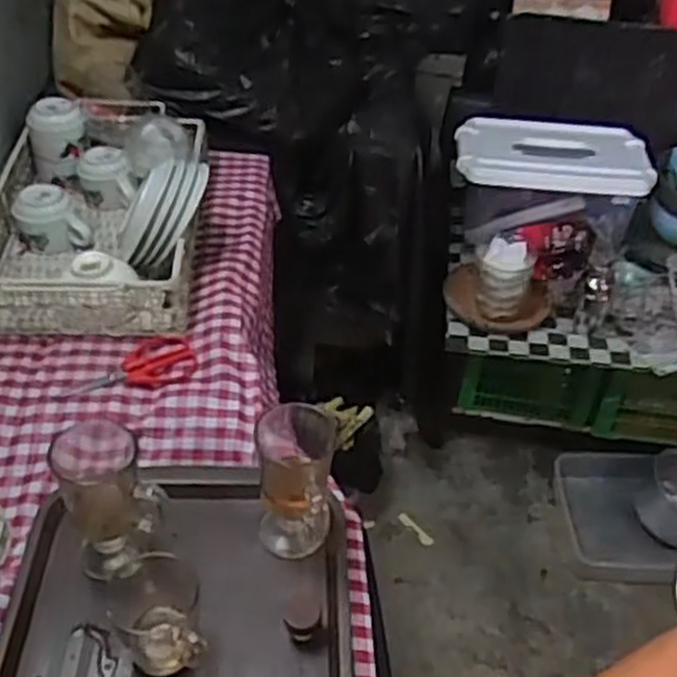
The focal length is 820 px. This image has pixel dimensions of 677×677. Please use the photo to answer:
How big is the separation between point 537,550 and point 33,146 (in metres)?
1.184

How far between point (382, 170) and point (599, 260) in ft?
1.630

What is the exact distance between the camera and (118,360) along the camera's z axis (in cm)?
92.3

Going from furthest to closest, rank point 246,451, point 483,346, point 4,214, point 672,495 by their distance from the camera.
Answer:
point 672,495 → point 483,346 → point 4,214 → point 246,451

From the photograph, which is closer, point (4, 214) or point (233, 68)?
point (4, 214)

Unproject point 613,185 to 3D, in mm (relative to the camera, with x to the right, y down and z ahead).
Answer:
(539, -298, 1615)

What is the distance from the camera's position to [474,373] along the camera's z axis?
5.510 ft

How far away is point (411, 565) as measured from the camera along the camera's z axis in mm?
1579

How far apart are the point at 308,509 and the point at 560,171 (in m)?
1.139

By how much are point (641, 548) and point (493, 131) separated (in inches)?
34.66

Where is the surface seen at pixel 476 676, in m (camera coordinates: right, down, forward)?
(0.241, 0.590, 1.413)

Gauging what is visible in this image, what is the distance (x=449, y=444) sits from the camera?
1803mm

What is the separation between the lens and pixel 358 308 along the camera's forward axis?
1451mm

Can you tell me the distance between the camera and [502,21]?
5.756ft

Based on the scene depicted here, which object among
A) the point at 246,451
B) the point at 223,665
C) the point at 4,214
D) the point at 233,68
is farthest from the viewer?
the point at 233,68

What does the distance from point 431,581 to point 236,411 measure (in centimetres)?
82.7

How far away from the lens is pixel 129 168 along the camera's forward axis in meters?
1.081

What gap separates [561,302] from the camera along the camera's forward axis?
155.6cm

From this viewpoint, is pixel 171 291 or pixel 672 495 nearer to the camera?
pixel 171 291

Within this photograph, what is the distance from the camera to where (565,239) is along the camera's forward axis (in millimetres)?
1562

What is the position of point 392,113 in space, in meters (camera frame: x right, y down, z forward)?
(0.087, -0.366, 1.344)

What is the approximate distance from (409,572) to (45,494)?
2.998ft
